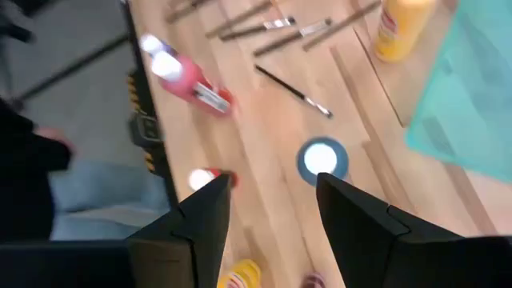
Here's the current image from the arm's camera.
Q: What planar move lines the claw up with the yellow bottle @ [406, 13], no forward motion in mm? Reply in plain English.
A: 142 millimeters to the right and 87 millimeters up, then it's aligned.
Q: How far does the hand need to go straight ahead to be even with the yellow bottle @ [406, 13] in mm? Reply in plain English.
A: 194 millimeters from the fingertips.
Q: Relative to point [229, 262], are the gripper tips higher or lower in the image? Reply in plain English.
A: In the image, the gripper tips appear higher than point [229, 262].
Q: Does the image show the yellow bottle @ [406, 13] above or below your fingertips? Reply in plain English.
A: The yellow bottle @ [406, 13] appears above the fingertips in the image.
